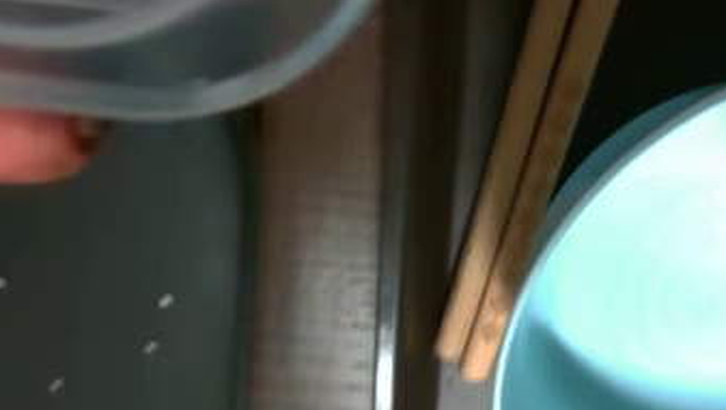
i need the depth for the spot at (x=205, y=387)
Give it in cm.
17.2
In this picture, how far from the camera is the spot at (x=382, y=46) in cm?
14.4
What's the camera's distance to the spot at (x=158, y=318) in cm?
16.7
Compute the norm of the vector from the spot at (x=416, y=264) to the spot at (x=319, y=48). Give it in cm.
5.0
